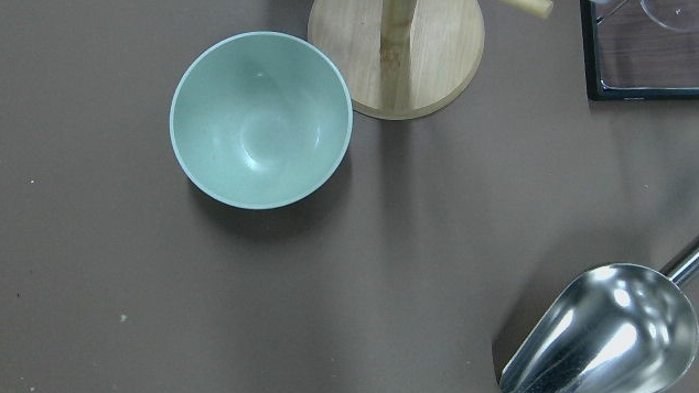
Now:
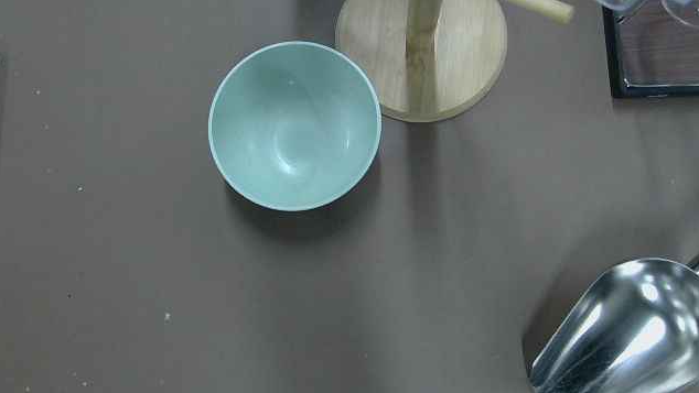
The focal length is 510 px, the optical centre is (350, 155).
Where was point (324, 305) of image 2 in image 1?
[290, 308]
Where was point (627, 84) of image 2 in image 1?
[604, 86]
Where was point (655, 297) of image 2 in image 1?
[627, 303]
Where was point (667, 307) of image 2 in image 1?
[639, 313]
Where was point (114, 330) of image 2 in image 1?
[65, 333]
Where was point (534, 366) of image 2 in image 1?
[504, 372]
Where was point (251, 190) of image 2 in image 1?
[215, 187]
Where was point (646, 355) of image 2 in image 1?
[617, 361]
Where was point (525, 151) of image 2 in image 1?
[500, 152]
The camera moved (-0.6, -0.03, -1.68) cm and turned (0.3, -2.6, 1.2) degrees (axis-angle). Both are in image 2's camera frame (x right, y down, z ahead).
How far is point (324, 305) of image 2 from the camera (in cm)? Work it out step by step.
Match in image 1: (290, 308)
Lens distortion: small
Without the rotation = (290, 308) rotated by (-0.3, 2.6, -1.2) degrees = (317, 311)
Parallax in x = 317 - 324 = -7 px, too small to triangulate
Depth by eye ~ 42.8 cm
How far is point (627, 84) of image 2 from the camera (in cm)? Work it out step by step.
Match in image 1: (604, 86)
Lens distortion: small
Without the rotation = (604, 86) rotated by (-0.3, 2.6, -1.2) degrees = (632, 81)
Parallax in x = 632 - 627 = 5 px, too small to triangulate
Depth by eye ~ 43.7 cm
